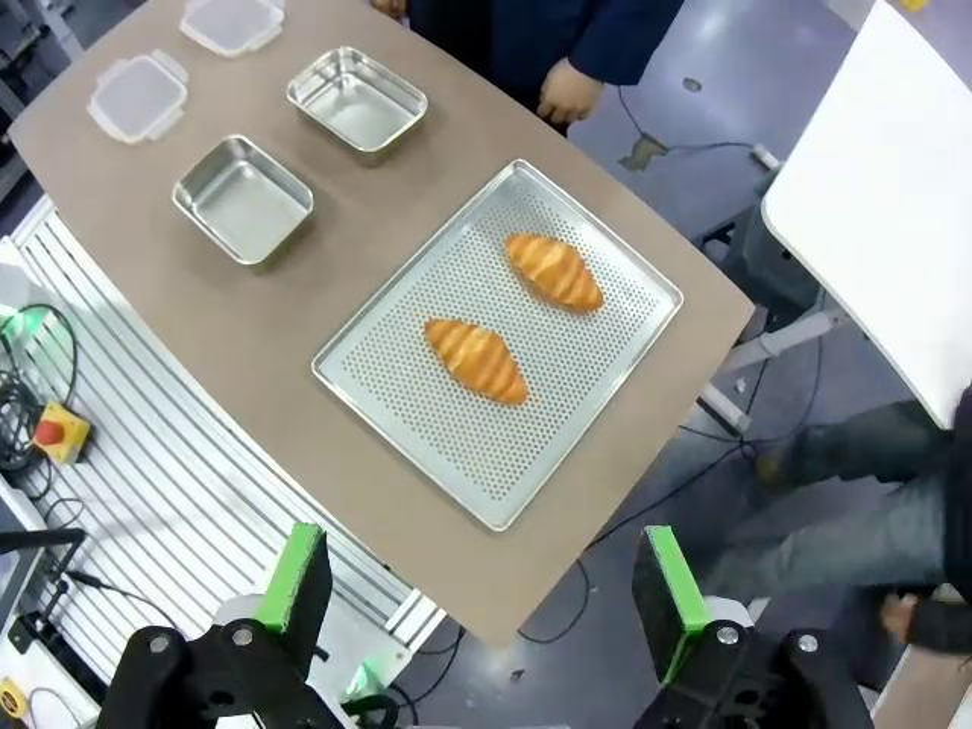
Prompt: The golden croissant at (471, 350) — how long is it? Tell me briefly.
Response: Roughly 0.118 m at its longest.

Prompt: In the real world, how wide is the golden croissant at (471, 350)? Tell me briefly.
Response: roughly 0.069 m

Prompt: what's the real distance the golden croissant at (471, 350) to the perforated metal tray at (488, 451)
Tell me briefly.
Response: Roughly 0.126 m in a straight line.

